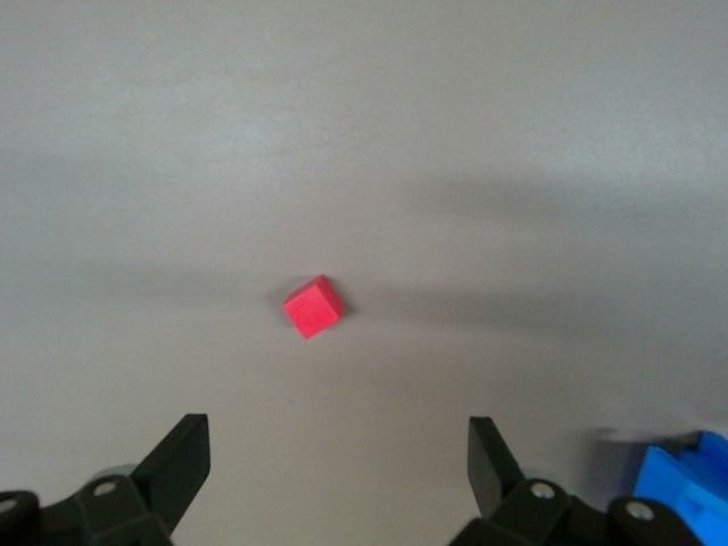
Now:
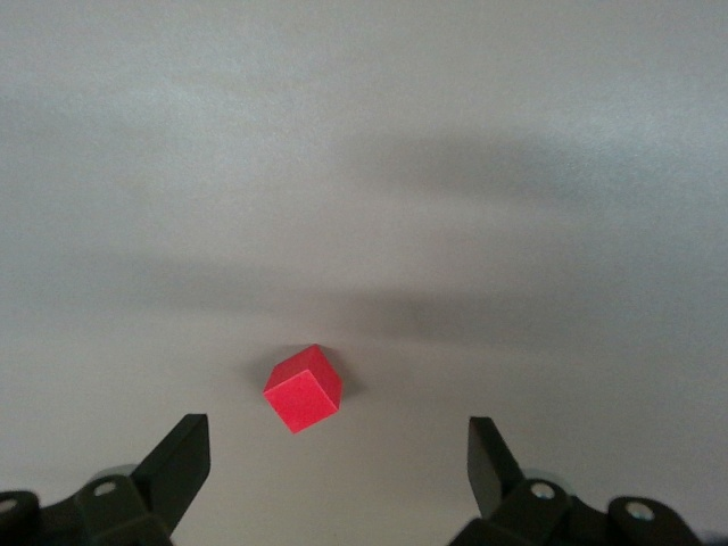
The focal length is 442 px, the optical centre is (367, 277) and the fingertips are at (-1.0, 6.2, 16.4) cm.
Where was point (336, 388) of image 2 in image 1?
[337, 306]
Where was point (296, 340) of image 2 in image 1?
[307, 273]
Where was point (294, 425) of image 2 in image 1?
[305, 332]
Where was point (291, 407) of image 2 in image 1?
[302, 317]
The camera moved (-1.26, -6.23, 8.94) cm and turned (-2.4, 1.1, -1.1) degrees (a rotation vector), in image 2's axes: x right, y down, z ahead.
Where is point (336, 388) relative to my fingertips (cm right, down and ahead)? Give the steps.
Match in image 1: (337, 306)
Lens distortion: small
Without the rotation = (337, 306) rotated by (2.4, -1.1, 1.1) degrees = (328, 287)
Shift in y = 287 - 388 = -101 px
Pixels from centre = 287 - 277 = 10 px
Depth = (focal length * move down - pixels from centre * move ahead) / shift = (442 * (-6.23) - 10 * 8.94) / (-101) = (-2753.66 - 89.4) / (-101) = -2843.06 / (-101) = 28.1 cm
Right of the camera = (x - centre x) * depth / focal length = (336 - 367) * 28.1 / 442 = -2.0 cm
Down from the camera = (y - centre y) * depth / focal length = (388 - 277) * 28.1 / 442 = 7.1 cm
Offset = (right, down, depth) - fingertips = (-2.0, 7.1, 28.1) - (-1.0, 6.2, 16.4) = (-1.0, 0.9, 11.7) cm
Between the fingers? no
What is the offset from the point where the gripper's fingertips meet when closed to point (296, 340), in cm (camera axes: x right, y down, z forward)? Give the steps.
Match in image 1: (307, 273)
Lens distortion: small
Without the rotation = (307, 273) rotated by (2.4, -1.1, 1.1) degrees = (299, 253)
Shift in y = 253 - 340 = -87 px
Pixels from centre = 253 - 277 = -24 px
Depth = (focal length * move down - pixels from centre * move ahead) / shift = (442 * (-6.23) - (-24) * 8.94) / (-87) = (-2753.66 - (-214.56)) / (-87) = -2539.1 / (-87) = 29.2 cm
Right of the camera = (x - centre x) * depth / focal length = (296 - 367) * 29.2 / 442 = -4.7 cm
Down from the camera = (y - centre y) * depth / focal length = (340 - 277) * 29.2 / 442 = 4.2 cm
Offset = (right, down, depth) - fingertips = (-4.7, 4.2, 29.2) - (-1.0, 6.2, 16.4) = (-3.7, -2.0, 12.8) cm
Between the fingers? no
